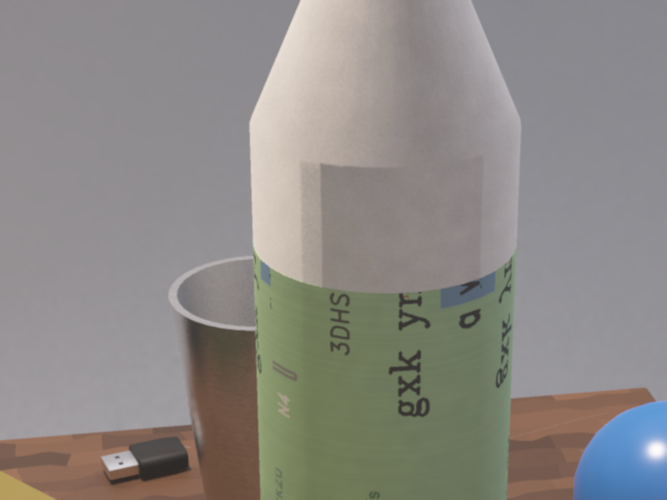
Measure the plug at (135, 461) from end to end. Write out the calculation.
True size ≈ 3.3 cm
Endpoints: (103, 469), (186, 450)
Size in pixels = √((186 - 103)² + (469 - 450)²) = 85 px
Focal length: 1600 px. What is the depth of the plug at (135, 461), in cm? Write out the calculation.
Distance from the camera = focal length · true size / size in pixels = 1600 · 3.3 / 85 = 62.1 cm
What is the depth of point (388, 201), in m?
0.419
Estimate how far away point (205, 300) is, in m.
0.608
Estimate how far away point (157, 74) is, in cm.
333.6
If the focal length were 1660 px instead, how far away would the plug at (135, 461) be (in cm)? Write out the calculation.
Distance from the camera = focal length · true size / size in pixels = 1660 · 3.3 / 85 = 64.4 cm
